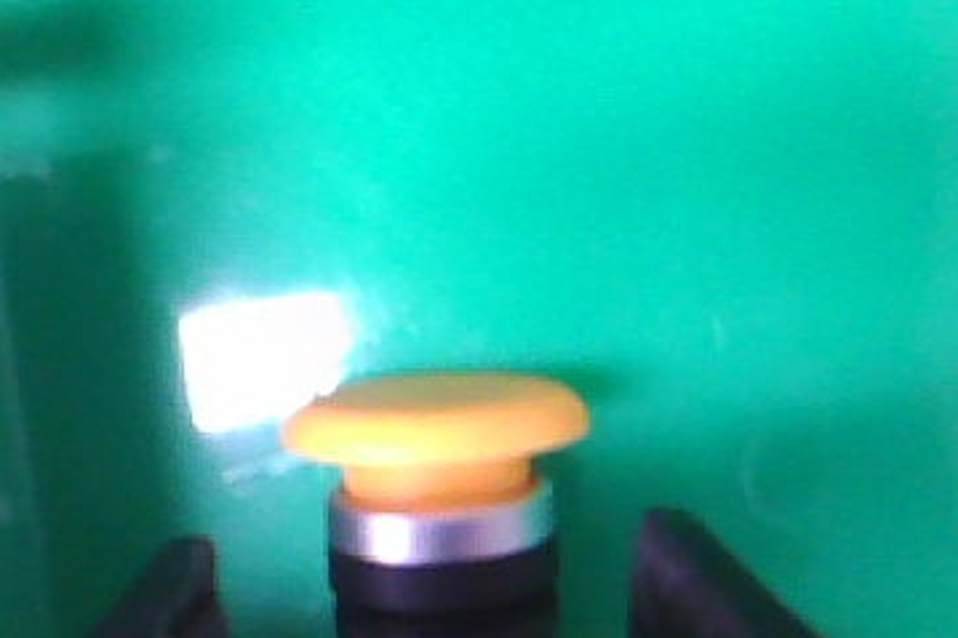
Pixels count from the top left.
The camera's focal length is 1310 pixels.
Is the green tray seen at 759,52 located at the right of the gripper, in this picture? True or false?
true
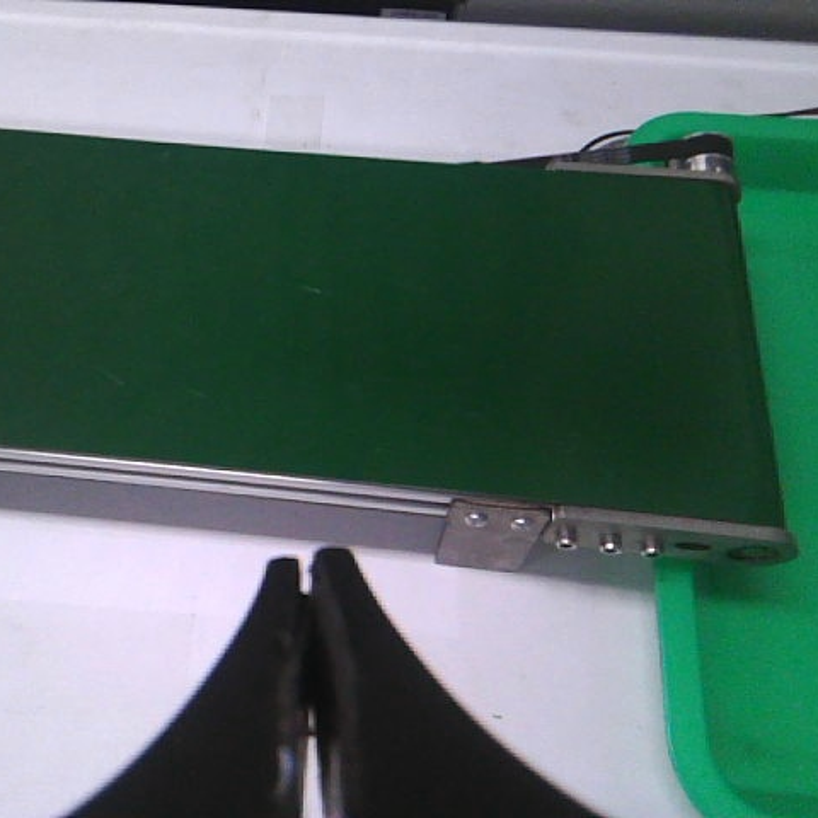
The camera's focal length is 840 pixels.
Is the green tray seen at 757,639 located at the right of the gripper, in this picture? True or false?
true
